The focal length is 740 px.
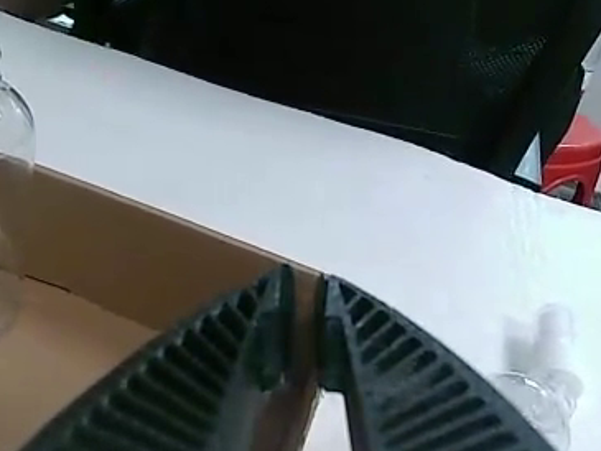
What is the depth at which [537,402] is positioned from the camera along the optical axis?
31.9 centimetres

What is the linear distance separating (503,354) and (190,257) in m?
0.16

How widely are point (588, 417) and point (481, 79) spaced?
380 millimetres

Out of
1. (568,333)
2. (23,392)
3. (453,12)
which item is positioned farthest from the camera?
(453,12)

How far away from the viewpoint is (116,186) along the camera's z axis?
1.201 feet

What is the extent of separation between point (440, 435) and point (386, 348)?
0.02 m

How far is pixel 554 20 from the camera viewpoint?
1.904 feet

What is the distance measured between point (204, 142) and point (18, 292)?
6.33 inches

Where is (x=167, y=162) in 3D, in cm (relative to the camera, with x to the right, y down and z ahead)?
(-7.0, -3.4, 39.3)

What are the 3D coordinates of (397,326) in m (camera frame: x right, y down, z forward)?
(0.016, 0.017, 0.122)

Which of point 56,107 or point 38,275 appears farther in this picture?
point 56,107

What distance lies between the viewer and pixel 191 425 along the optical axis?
0.328 ft

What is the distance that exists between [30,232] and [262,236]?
0.374 feet

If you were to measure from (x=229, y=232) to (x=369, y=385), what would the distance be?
25.7 cm

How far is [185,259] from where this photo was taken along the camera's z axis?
0.27 meters

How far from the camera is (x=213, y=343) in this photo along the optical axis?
0.12m

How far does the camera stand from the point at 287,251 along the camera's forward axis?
35.9cm

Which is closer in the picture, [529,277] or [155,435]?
[155,435]

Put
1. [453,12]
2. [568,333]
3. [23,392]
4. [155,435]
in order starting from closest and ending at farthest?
[155,435], [23,392], [568,333], [453,12]

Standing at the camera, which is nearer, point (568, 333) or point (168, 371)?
point (168, 371)

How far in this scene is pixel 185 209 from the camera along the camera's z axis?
365mm

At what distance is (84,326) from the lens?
0.29 m

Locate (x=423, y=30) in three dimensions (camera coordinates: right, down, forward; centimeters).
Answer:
(10.3, -16.3, 60.8)
